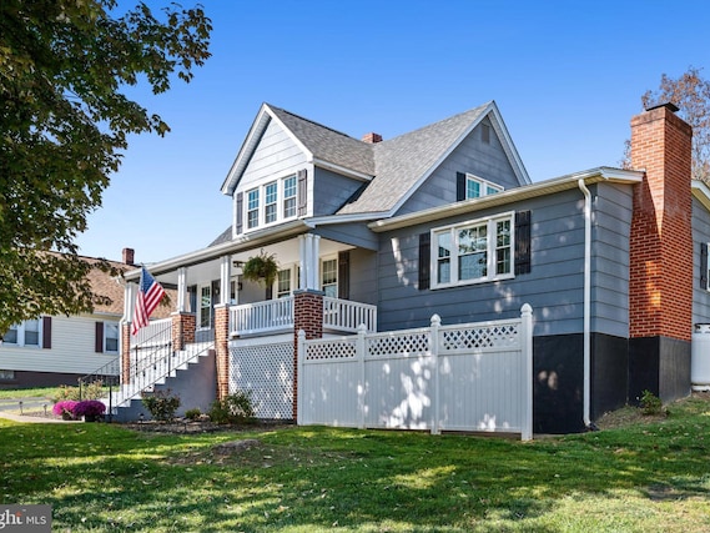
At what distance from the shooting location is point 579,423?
45.6 ft

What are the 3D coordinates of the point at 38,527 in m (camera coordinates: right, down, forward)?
(-2.95, 2.42, 7.21)

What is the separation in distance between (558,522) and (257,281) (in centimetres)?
1498

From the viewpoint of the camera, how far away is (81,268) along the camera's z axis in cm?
1175

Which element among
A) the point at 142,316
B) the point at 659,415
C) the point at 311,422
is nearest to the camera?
the point at 659,415

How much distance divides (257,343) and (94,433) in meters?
5.73

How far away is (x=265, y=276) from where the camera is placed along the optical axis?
67.6 feet

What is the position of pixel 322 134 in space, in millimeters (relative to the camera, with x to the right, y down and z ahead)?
(-962, -3927, 22920)

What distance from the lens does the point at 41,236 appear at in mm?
9987

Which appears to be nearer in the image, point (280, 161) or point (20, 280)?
point (20, 280)

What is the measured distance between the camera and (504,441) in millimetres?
11349

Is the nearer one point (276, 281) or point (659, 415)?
point (659, 415)

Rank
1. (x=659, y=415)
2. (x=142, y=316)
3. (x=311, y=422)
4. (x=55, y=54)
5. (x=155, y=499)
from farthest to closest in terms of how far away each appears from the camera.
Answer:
(x=142, y=316) → (x=311, y=422) → (x=659, y=415) → (x=55, y=54) → (x=155, y=499)

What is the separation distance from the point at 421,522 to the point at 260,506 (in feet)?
5.61

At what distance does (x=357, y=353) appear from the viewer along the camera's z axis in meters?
15.0

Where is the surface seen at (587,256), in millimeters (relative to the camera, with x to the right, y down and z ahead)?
(4287, -184, 14199)

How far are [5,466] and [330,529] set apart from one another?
579 cm

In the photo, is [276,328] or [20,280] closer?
[20,280]

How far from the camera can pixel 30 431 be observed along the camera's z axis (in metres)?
14.5

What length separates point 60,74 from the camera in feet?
33.3

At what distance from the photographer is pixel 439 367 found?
13296mm

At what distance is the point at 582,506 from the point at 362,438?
5154mm

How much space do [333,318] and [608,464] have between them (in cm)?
974
